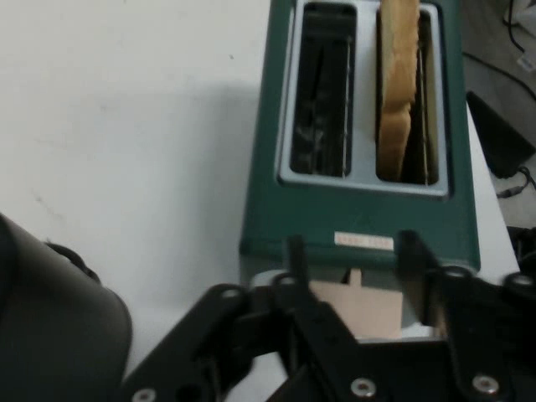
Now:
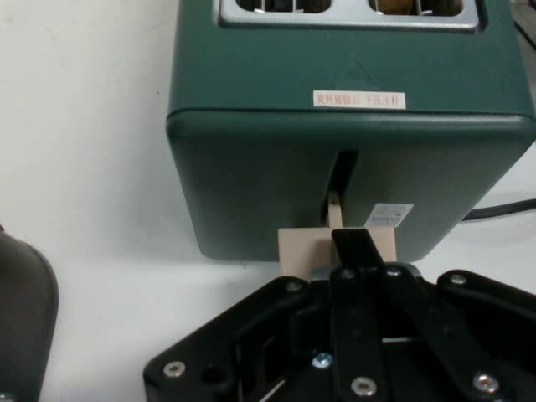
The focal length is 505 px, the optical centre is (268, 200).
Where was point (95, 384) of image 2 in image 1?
out of view
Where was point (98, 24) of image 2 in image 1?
[173, 116]
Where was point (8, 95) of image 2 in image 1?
[102, 170]
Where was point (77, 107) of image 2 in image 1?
[154, 184]
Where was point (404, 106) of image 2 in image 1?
[391, 247]
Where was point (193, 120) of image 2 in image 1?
[256, 246]
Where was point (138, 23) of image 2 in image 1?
[204, 118]
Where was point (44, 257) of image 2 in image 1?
[124, 302]
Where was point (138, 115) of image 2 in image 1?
[200, 193]
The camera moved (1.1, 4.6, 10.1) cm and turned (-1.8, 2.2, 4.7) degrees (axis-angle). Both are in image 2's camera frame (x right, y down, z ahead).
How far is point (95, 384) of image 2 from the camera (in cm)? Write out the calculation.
Same point in image 1: out of view, so can't triangulate
Estimated depth ≈ 29.2 cm
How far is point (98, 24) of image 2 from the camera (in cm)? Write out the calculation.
Same point in image 1: (173, 116)
Lens distortion: small
Without the rotation = (173, 116) rotated by (1.8, -2.2, -4.7) degrees = (145, 108)
Shift in y = 108 - 24 = 84 px
Pixels from centre = 108 - 200 = -92 px
Depth = (focal length * move down - pixels from centre * move ahead) / shift = (505 * 4.6 - (-92) * 10.1) / 84 = (2323 - (-929.2)) / 84 = 3252.2 / 84 = 38.7 cm
